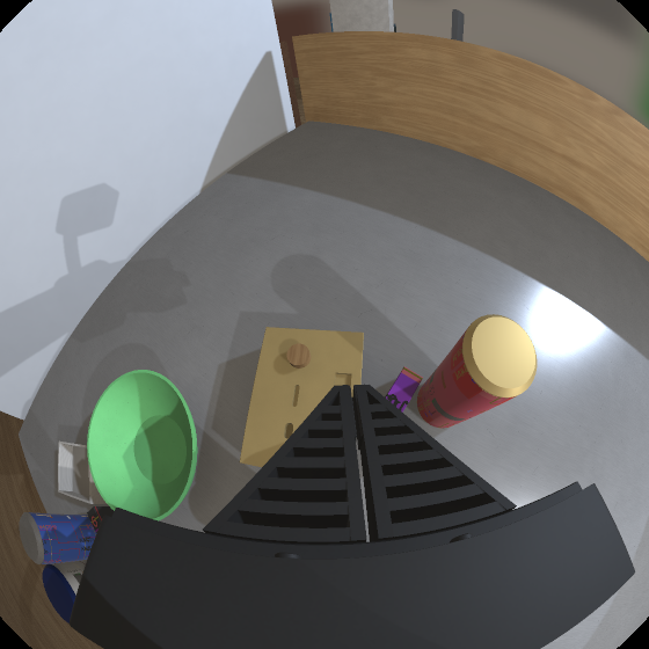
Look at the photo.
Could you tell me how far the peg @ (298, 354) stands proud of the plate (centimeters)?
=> About 0.8 centimeters
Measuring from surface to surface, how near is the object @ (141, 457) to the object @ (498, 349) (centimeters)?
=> About 20.2 centimeters
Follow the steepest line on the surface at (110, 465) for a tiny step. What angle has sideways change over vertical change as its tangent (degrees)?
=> About 40 deg
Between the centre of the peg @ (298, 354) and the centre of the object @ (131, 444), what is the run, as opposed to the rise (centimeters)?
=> About 19.3 centimeters
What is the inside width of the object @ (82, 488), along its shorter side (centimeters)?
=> About 6.9 centimeters
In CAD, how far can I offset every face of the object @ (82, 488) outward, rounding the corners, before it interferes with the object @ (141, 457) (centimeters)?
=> About 3.1 centimeters
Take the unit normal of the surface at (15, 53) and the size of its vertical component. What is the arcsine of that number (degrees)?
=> About 0 deg
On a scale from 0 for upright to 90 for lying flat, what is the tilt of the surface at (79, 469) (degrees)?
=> About 90 deg
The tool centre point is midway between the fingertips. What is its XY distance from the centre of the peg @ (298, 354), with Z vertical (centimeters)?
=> About 8.1 centimeters
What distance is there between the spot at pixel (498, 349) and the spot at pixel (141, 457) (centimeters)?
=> About 35.4 centimeters
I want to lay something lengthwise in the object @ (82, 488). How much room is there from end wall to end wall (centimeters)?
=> About 8.1 centimeters
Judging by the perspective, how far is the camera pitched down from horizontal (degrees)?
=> About 61 deg
